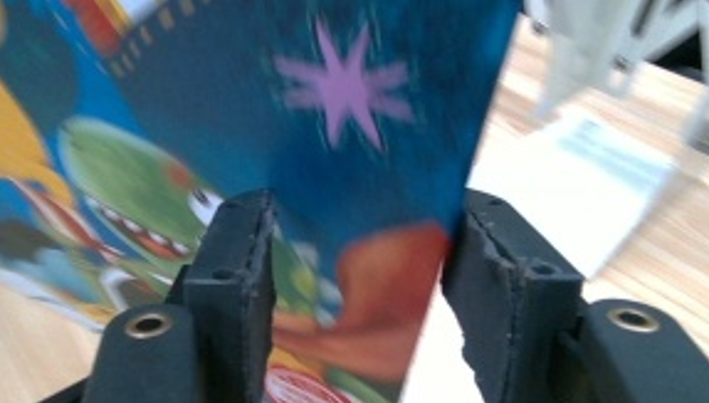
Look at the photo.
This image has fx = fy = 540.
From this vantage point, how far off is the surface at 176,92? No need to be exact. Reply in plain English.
That's 114 millimetres.
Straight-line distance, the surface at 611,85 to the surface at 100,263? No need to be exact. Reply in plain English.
approx 312 millimetres
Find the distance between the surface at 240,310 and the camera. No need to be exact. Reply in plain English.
Approximately 70 millimetres.
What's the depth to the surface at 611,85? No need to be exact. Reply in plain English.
About 344 millimetres from the camera.
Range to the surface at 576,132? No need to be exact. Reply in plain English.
356 millimetres or so.
